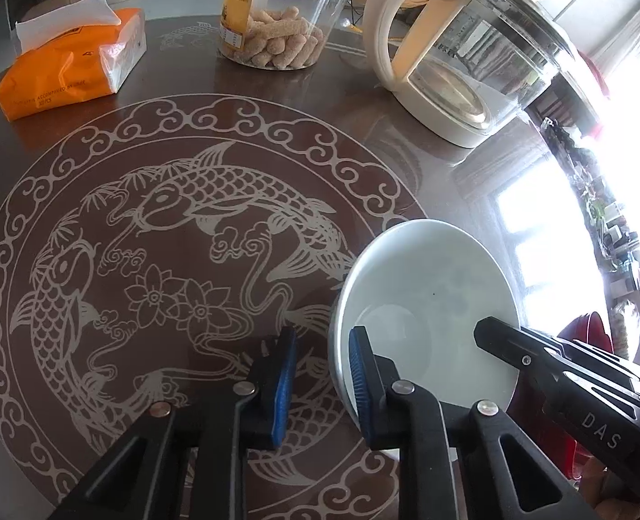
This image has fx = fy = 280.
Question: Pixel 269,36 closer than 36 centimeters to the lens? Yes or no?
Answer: Yes

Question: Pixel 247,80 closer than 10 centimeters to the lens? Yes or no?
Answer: No

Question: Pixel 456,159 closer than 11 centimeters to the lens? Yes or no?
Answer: No

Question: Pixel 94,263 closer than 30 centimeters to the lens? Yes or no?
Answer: Yes

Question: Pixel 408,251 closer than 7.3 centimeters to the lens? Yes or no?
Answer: No

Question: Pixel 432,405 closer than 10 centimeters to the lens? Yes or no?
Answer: Yes

